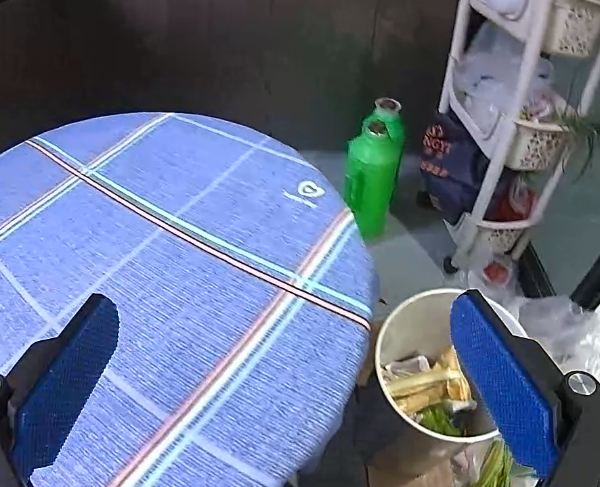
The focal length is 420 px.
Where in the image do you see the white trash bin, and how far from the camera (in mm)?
(407,327), 517 mm

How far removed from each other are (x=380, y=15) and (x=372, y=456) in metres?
1.092

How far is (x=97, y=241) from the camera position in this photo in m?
0.400

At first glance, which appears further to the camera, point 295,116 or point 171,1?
point 295,116

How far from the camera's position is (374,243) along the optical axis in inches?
46.55

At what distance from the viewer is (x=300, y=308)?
35.8 centimetres

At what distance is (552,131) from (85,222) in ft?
2.832

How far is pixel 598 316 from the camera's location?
765 millimetres

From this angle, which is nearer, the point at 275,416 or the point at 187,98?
the point at 275,416

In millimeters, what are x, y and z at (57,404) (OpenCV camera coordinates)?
(-52, 37, 76)

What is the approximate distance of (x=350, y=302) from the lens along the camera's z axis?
0.364 meters

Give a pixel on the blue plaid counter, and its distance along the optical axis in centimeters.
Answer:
(136, 245), 40.1 centimeters

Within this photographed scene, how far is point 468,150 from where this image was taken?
96.0cm

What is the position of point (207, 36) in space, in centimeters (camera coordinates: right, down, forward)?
(-26.8, -59.4, 107.8)

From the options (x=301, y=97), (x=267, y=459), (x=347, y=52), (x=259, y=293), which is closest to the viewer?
(x=267, y=459)

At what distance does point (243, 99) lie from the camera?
1238 millimetres

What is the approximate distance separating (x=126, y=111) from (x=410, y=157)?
0.998m

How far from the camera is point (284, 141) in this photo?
136.7cm

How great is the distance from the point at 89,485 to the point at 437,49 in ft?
4.293
